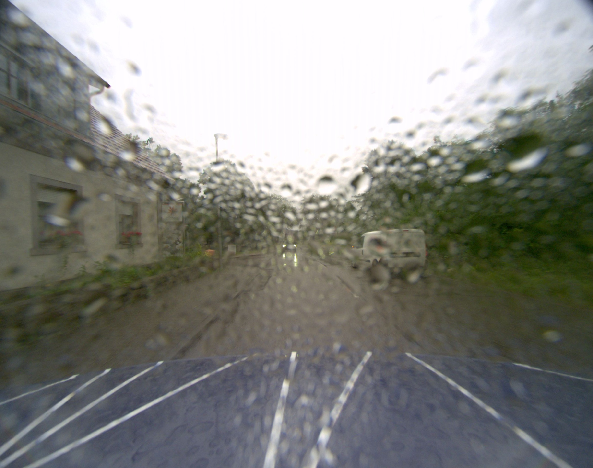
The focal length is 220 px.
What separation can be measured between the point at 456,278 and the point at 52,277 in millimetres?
11826

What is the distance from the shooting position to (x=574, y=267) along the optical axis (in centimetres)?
552

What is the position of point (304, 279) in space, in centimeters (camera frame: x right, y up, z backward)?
(33, -179, -870)

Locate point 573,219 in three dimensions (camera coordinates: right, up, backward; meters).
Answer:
(8.27, 0.42, -6.74)

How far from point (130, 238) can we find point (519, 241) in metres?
13.1

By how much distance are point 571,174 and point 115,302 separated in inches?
418

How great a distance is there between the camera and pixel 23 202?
489cm

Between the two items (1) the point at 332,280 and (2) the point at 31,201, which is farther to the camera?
(1) the point at 332,280

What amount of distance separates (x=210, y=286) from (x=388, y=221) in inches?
486

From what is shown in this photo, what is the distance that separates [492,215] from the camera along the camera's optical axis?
782 centimetres

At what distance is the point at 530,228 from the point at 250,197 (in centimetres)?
4047

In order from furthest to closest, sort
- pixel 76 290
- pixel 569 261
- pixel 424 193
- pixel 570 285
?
pixel 424 193 → pixel 569 261 → pixel 570 285 → pixel 76 290

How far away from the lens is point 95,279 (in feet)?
17.9

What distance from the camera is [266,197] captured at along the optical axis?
46768mm

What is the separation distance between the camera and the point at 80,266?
6.17 metres

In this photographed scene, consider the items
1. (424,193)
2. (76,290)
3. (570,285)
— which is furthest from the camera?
(424,193)

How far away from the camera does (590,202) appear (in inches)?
284

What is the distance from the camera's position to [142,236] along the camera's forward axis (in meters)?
8.77

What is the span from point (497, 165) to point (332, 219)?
4993 centimetres

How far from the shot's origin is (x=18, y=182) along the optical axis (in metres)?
4.83

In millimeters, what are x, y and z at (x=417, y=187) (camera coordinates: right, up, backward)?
(9172, 3502, -17063)

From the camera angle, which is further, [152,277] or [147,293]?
[152,277]

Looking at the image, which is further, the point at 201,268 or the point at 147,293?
the point at 201,268
